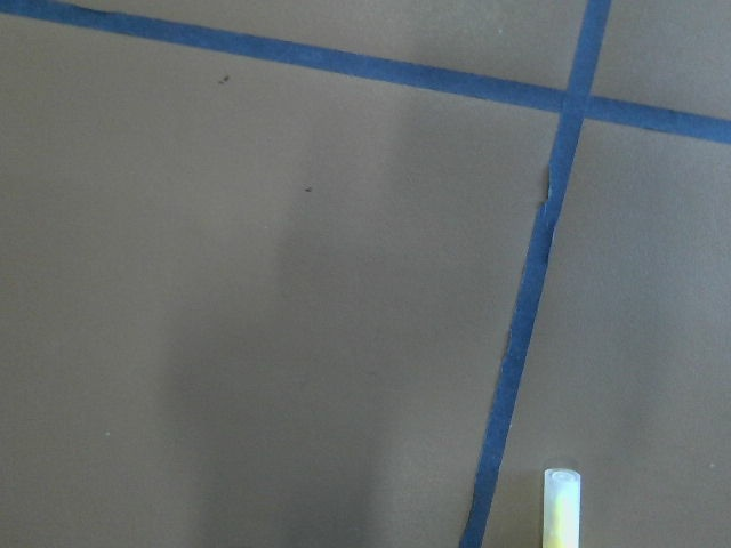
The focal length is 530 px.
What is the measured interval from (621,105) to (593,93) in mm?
14

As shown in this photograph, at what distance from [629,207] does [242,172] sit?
0.18m

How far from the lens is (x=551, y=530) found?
243 mm

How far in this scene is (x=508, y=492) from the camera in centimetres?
25.0

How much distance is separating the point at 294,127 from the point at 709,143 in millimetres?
187

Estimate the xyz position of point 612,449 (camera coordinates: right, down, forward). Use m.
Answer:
(0.114, 0.082, 0.244)

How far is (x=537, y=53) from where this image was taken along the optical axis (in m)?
0.24

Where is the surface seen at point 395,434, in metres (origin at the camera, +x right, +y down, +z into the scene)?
(0.014, 0.078, 0.253)

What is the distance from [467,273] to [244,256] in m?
0.11

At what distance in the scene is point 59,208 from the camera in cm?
26.1

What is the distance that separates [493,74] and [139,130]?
0.17 m

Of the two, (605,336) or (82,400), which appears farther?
(82,400)

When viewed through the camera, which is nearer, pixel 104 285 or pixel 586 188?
pixel 586 188

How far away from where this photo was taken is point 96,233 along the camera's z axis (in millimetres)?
260

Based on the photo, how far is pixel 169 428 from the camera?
0.860 feet

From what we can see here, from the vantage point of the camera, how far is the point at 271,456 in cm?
25.8

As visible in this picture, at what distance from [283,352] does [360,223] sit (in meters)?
0.07

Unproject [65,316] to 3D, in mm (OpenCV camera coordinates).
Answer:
(-150, 22, 264)

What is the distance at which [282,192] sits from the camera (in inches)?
9.88

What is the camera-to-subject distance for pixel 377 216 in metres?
0.25
